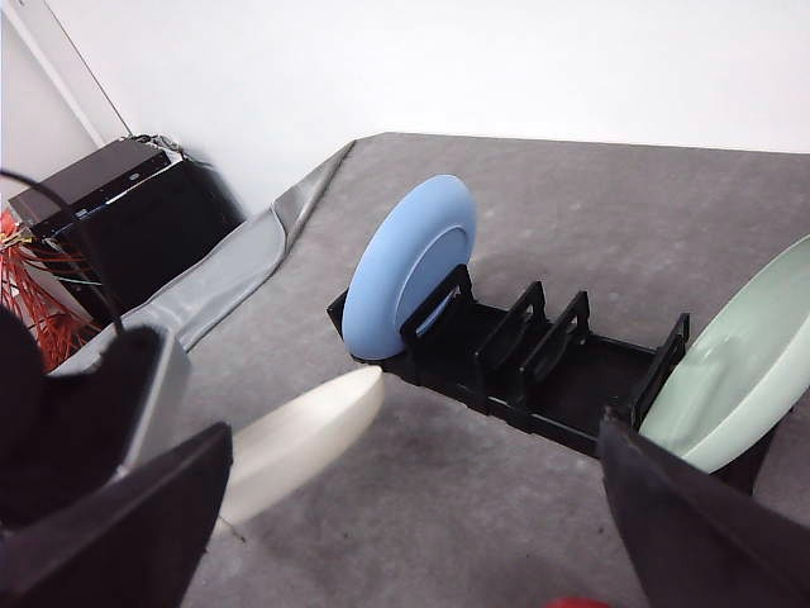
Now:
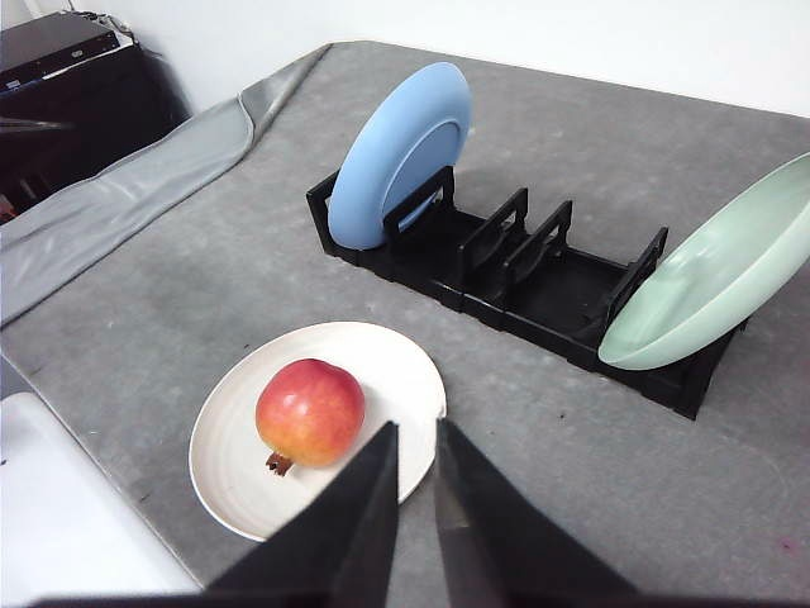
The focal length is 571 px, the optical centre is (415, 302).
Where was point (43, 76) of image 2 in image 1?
[106, 202]
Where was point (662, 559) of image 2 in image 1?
out of view
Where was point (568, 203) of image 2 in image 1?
[583, 293]
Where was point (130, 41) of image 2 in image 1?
[180, 157]
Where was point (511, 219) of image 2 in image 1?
[530, 311]
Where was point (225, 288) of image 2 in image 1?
[262, 407]
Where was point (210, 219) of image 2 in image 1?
[248, 335]
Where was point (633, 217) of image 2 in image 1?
[661, 290]
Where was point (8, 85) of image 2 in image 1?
[77, 214]
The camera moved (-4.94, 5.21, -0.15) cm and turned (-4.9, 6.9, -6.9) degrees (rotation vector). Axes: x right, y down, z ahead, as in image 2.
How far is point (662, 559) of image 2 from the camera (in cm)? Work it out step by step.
In image 1: out of view, so can't triangulate
Estimated depth ~ 36.0 cm
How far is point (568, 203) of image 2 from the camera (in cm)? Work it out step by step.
In image 1: (583, 293)
Lens distortion: small
Corrected for the turn = (583, 293) rotated by (4.9, -6.9, 6.9) degrees = (514, 261)
Disparity in y = 261 - 203 = 58 px
Pixels from centre = 261 - 302 = -41 px
Depth = (focal length * move down - pixels from centre * move ahead) / disparity = (571 * 5.21 - (-41) * (-0.15)) / 58 = (2974.91 - 6.15) / 58 = 2968.76 / 58 = 51.2 cm
